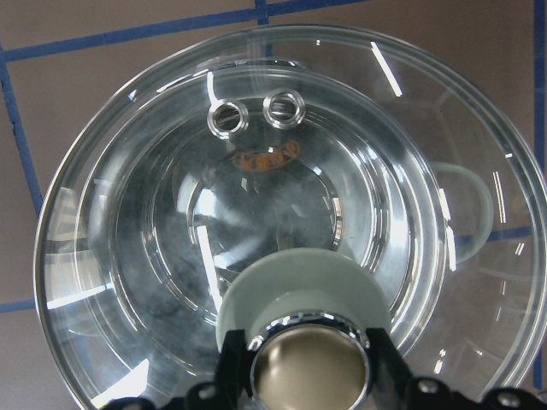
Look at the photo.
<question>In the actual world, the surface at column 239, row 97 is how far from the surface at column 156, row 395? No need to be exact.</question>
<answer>Roughly 17 cm.</answer>
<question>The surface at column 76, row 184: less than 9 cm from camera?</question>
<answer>Nope.</answer>
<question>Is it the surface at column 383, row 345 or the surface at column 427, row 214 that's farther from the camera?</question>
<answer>The surface at column 427, row 214.</answer>
